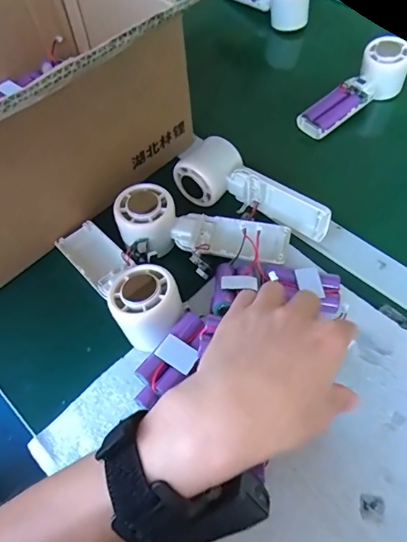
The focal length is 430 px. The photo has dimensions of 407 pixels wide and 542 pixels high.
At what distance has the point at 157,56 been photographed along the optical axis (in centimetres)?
39.4

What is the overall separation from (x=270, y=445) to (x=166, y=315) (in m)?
0.152

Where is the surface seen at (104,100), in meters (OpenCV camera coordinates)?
(-0.088, -0.152, 0.379)

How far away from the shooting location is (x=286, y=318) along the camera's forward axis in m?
0.247

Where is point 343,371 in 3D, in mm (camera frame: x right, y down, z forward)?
(116, 83, 356)

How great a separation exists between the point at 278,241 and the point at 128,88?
199 millimetres

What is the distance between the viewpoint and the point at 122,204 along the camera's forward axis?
0.405 metres

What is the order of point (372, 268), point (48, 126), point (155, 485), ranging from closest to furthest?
point (155, 485) → point (48, 126) → point (372, 268)

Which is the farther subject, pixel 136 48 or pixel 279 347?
pixel 136 48

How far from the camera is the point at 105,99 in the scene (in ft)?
1.243

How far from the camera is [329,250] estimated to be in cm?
41.8

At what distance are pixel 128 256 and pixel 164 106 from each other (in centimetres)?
16.3

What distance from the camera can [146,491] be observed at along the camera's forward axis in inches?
7.82

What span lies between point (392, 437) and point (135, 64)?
377 mm

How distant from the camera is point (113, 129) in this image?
0.408m

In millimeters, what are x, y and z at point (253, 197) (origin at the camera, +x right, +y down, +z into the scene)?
(52, -76, 442)

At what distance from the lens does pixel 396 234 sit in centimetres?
60.0

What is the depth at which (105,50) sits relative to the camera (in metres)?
0.247

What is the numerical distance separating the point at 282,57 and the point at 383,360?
1.784 feet

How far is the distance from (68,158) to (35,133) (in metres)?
0.052

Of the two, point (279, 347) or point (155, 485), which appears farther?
point (279, 347)

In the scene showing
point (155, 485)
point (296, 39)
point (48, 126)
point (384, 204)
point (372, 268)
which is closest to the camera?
point (155, 485)

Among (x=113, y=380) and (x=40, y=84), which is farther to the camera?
(x=113, y=380)
